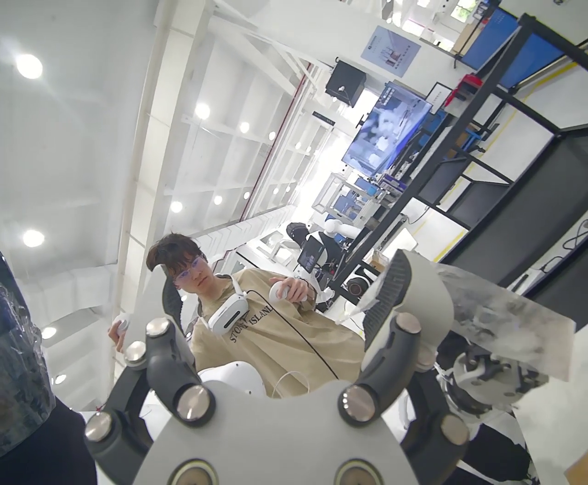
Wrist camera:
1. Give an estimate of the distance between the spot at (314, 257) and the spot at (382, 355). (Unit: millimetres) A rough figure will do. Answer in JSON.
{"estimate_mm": 1357}
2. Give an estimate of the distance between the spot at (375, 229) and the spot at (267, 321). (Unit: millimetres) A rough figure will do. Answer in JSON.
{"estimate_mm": 440}
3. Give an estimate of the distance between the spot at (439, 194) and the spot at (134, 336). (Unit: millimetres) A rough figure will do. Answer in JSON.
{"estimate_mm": 1517}
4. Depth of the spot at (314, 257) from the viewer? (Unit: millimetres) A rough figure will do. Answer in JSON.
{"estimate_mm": 1418}
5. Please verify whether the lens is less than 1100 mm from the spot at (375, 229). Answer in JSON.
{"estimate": true}
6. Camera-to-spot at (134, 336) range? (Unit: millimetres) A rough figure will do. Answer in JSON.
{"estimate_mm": 79}
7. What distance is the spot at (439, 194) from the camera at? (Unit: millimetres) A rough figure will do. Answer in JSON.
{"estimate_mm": 1260}
